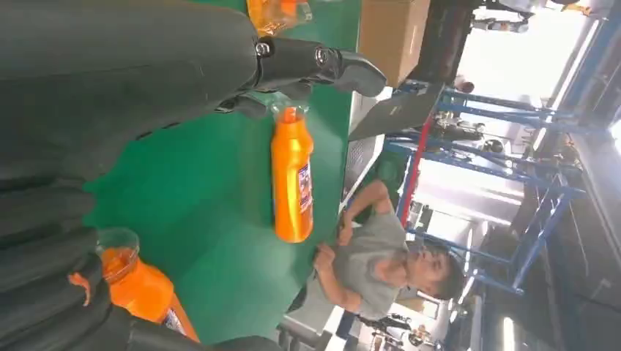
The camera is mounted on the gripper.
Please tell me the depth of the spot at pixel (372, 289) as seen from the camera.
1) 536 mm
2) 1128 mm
2
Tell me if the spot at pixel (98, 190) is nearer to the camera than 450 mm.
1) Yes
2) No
1
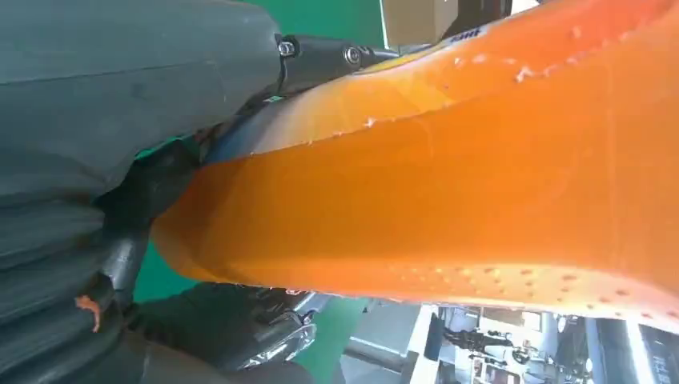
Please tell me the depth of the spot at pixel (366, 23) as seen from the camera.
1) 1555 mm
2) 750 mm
2
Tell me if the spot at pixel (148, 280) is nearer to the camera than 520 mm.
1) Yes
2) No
1
